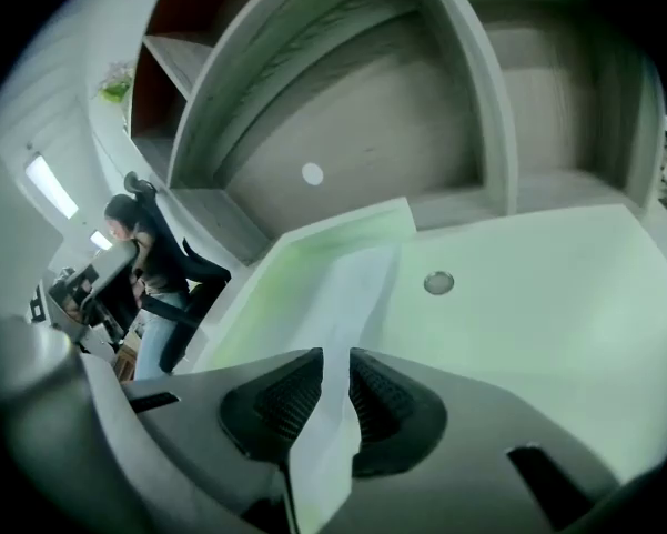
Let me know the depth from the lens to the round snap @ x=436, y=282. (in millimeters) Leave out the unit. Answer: 145
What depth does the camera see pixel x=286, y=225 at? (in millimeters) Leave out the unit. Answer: 488
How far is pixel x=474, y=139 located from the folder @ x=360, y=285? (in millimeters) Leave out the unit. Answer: 287
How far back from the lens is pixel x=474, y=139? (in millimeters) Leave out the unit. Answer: 170
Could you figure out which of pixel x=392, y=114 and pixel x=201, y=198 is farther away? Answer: pixel x=201, y=198
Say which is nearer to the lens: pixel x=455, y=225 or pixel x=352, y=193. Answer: pixel x=455, y=225
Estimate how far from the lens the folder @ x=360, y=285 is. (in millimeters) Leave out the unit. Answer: 198
